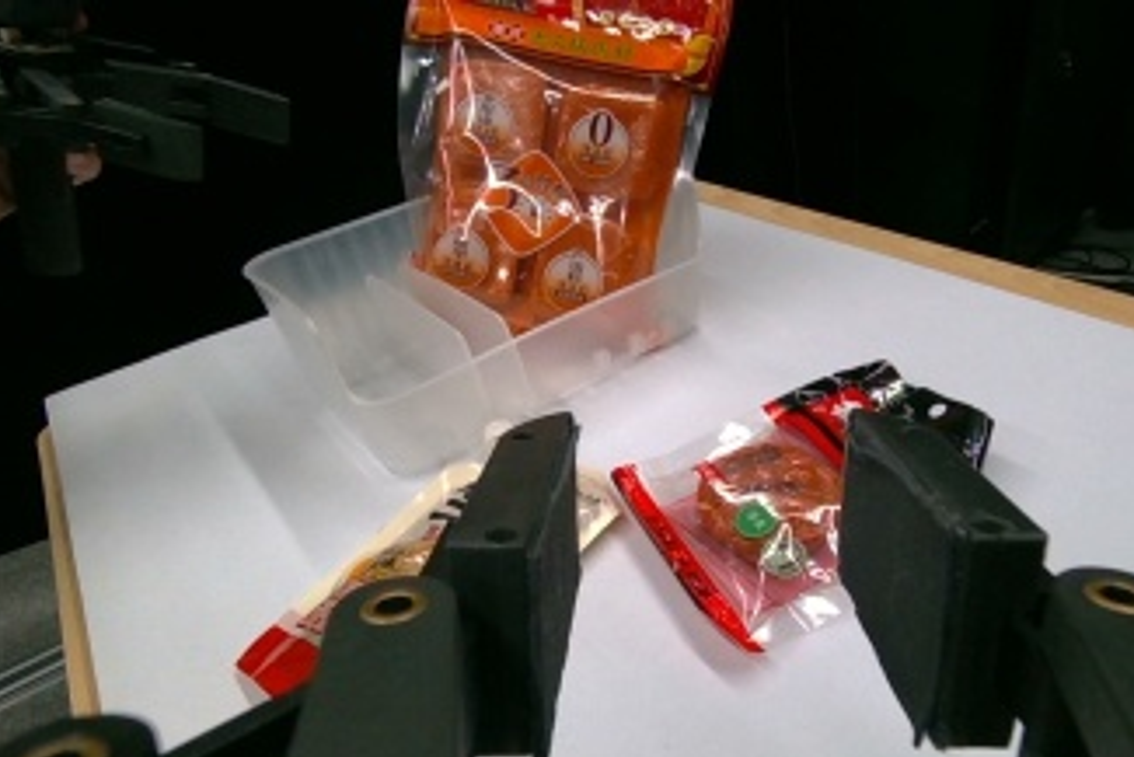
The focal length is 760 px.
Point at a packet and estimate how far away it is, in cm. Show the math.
Location: (553, 92)
Edge pixels: (403, 167), (692, 167)
Span in the image = 692 - 403 = 289 px
True span ≈ 17.4 cm
Distance from the camera = focal length * true span / span in the image = 760 * 17.4 / 289 = 45.8 cm
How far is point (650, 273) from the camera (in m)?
0.460
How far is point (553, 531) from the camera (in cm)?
7.8
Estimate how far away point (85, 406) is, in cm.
49.5
